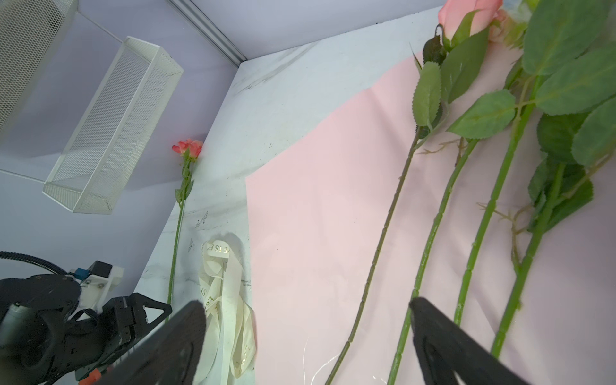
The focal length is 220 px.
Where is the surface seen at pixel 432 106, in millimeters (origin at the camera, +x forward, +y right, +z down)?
(209, 124, -72)

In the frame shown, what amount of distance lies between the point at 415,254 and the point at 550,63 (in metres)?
0.167

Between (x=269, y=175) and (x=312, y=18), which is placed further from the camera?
(x=312, y=18)

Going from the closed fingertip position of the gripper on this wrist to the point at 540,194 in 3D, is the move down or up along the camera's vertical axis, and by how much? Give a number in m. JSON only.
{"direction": "up", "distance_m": 0.045}

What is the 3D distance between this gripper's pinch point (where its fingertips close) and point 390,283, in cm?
15.3

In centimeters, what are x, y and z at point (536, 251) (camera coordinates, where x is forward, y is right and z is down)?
(16.3, 17.5, 4.6)

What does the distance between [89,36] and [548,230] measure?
0.750 meters

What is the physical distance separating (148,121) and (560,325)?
2.011 feet

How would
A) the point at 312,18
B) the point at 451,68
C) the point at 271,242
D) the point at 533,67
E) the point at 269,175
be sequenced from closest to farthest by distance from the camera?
the point at 533,67 < the point at 451,68 < the point at 271,242 < the point at 269,175 < the point at 312,18

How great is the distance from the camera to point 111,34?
457mm

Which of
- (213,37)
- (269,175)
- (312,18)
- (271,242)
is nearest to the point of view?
(271,242)

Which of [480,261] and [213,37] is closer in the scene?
[480,261]

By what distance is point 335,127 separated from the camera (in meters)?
0.328

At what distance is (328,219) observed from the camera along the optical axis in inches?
11.08

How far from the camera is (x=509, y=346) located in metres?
0.155

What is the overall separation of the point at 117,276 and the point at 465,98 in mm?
556

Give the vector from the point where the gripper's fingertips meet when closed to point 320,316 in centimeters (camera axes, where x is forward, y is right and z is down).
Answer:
(15.0, 2.0, 8.7)

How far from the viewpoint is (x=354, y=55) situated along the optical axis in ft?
1.166

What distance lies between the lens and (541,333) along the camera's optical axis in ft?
0.488

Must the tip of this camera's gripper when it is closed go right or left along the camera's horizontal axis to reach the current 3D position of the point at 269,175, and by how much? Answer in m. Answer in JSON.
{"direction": "left", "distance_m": 0.060}

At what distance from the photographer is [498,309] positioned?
0.541ft

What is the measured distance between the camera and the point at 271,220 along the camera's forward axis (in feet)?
1.126

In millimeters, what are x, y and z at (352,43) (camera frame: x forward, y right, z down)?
(371, 83, -229)

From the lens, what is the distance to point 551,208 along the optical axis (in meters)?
0.160

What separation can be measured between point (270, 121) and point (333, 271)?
12.02 inches

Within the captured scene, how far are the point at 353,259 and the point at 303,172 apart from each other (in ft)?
0.480

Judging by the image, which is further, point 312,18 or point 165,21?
point 165,21
